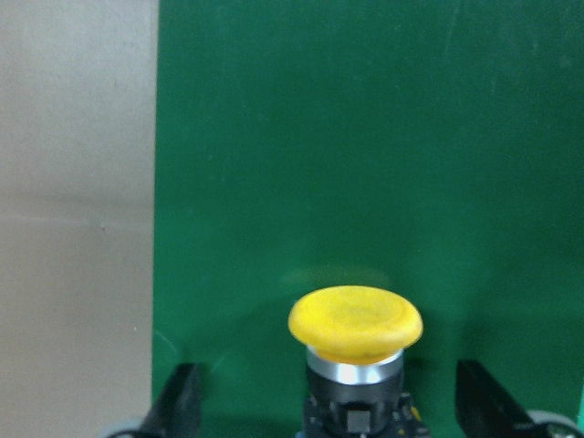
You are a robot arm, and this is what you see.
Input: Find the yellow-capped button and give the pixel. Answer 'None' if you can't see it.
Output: (355,328)
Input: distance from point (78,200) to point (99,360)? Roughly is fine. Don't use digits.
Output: Eight centimetres.
